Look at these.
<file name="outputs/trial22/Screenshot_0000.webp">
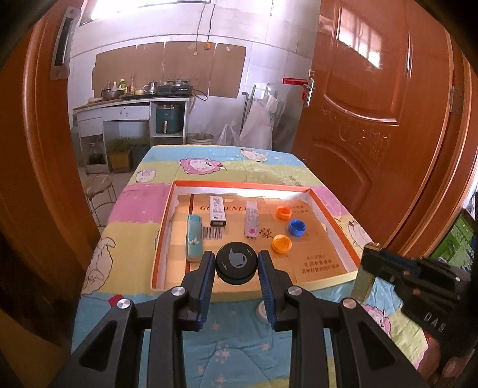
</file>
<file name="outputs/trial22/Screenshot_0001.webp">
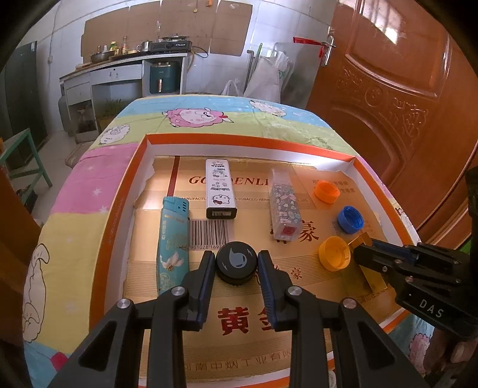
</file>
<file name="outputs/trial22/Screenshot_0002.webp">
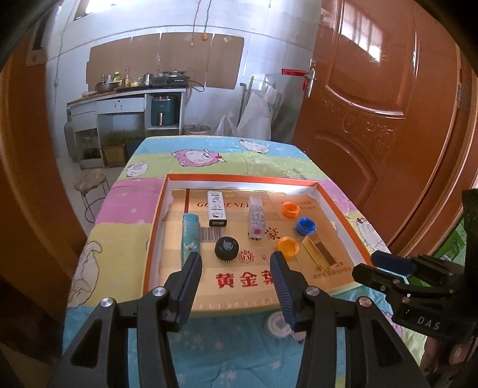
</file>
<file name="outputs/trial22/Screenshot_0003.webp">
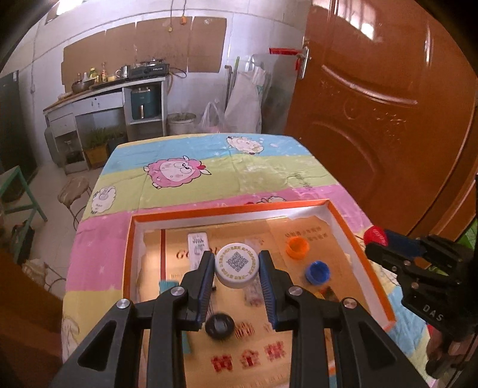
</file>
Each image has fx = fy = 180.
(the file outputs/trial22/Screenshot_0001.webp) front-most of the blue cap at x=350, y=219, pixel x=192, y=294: Pixel x=192, y=294.
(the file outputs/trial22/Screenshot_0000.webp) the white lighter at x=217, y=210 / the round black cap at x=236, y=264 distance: 19.7 centimeters.
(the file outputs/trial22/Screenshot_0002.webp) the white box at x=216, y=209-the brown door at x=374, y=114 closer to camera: The white box.
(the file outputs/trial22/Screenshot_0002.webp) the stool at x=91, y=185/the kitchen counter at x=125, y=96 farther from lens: The kitchen counter.
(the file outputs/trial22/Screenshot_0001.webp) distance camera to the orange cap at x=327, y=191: 19.6 centimeters.
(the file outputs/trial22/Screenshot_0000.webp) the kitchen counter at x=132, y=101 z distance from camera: 118.0 centimeters.
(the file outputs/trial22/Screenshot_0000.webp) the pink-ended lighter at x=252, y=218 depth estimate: 29.3 centimeters.
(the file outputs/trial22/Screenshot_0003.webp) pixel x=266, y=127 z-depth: 144.0 centimeters.
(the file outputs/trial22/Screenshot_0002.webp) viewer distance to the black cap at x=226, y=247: 22.1 centimeters.
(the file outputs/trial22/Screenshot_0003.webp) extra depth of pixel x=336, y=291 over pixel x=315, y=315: 13.9 centimeters.
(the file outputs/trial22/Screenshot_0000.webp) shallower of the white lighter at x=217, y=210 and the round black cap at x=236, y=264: The round black cap.
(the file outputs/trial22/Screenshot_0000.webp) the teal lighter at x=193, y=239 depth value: 25.2 centimeters.
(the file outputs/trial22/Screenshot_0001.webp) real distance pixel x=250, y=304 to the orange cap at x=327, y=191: 15.3 centimeters.
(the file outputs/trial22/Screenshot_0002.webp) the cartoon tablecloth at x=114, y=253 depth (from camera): 19.3 centimeters.
